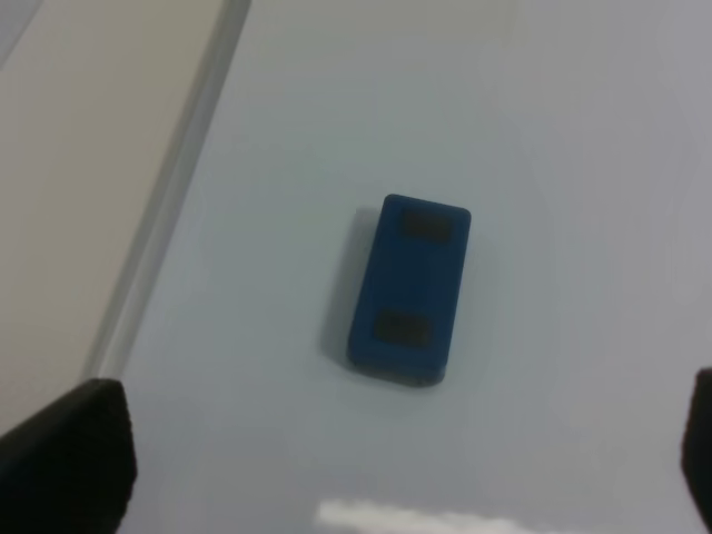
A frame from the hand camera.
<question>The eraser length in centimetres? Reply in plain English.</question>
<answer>The length of the eraser is about 11.1 cm.</answer>
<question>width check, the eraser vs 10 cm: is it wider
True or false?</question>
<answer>false</answer>
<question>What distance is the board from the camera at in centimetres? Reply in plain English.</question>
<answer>From the lens, the board is about 46.7 cm away.</answer>
